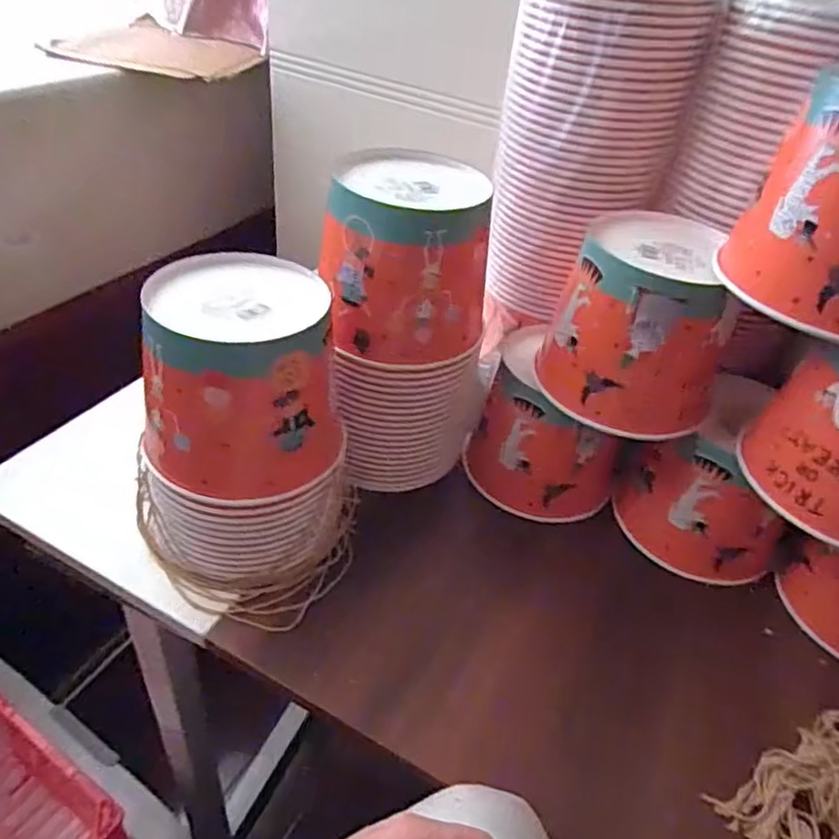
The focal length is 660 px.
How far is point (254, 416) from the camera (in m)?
0.45
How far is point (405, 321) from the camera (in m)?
0.51
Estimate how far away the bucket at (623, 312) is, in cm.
54.4
